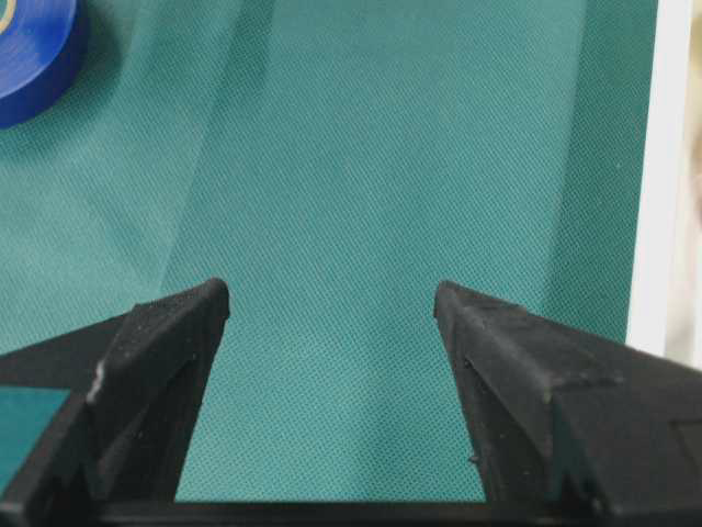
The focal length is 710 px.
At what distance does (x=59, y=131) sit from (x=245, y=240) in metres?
0.073

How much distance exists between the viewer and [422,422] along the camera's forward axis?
228 mm

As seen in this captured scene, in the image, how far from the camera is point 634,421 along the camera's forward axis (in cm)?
8.1

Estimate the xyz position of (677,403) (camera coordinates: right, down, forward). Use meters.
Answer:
(0.039, 0.015, 0.085)

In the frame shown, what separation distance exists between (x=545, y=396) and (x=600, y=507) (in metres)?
0.018

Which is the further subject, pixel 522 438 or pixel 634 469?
pixel 522 438

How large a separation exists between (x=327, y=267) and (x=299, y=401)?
4.5 cm

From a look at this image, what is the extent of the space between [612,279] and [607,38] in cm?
9.2

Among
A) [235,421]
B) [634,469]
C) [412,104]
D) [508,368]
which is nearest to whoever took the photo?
[634,469]

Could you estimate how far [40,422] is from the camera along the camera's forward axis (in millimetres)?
80

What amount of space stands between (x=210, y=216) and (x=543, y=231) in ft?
0.374

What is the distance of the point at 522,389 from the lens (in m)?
0.103

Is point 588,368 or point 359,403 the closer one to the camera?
point 588,368

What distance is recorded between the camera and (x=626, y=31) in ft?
0.878

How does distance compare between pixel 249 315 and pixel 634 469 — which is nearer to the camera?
pixel 634 469

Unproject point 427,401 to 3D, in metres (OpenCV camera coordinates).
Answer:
(0.026, 0.041, 0.230)

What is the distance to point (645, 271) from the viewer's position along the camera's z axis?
8.00 inches

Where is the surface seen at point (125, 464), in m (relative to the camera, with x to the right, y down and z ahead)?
(-0.037, 0.032, 0.119)

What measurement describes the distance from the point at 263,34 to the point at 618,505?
217 millimetres

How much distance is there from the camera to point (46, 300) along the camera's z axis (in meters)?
0.226

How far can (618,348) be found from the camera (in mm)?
105

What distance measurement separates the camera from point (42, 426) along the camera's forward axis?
79mm

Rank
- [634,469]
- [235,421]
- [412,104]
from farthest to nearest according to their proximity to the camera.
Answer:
[412,104] → [235,421] → [634,469]
